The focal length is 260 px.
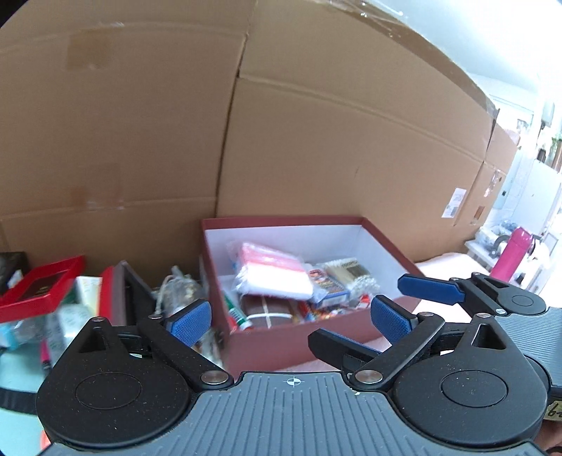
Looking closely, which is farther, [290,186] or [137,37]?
[290,186]

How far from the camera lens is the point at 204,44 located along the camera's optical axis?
20.7 cm

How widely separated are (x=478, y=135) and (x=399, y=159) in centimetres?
29.5

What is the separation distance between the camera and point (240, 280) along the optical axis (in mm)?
304

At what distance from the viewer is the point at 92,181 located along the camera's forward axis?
23.0 cm

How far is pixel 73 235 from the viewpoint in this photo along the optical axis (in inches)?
9.69

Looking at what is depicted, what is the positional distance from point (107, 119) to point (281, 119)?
204mm

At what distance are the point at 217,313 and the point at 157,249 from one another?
0.472 feet

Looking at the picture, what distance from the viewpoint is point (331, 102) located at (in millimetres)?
308

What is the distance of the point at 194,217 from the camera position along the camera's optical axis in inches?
12.70

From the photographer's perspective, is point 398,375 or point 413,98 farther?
point 413,98

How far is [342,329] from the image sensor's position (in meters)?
0.270

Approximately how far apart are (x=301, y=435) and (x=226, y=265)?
0.351 m

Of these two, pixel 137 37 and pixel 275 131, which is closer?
pixel 137 37

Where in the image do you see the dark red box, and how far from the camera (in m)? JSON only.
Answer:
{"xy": [299, 342], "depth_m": 0.248}

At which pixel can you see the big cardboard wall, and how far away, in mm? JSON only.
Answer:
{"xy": [316, 140], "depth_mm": 333}

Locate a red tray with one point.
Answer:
(42, 289)

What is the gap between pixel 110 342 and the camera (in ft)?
0.221

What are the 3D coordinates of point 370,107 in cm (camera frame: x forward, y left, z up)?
(33.3, -11.4, 18.8)

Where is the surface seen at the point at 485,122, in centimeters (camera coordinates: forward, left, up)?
(46.7, -47.8, 28.4)
